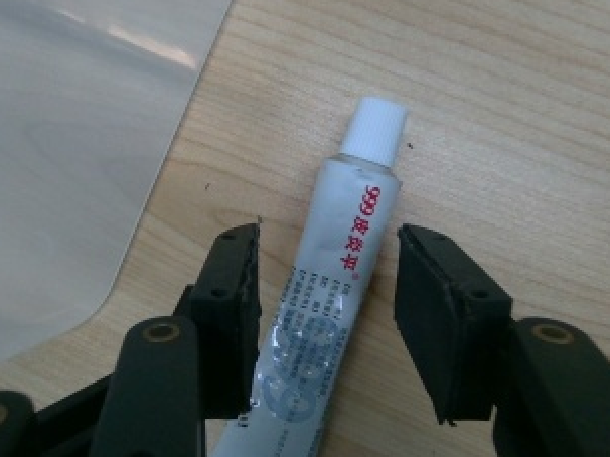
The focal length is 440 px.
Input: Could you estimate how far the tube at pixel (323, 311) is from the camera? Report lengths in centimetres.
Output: Roughly 11.4 centimetres.
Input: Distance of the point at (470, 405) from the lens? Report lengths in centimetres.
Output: Roughly 7.6 centimetres.
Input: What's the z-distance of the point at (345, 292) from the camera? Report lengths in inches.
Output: Roughly 4.5 inches.
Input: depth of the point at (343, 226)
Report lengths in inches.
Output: Roughly 4.5 inches.
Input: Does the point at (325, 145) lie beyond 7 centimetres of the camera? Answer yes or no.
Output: Yes.
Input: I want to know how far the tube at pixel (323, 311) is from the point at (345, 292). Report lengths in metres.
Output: Roughly 0.007 metres.
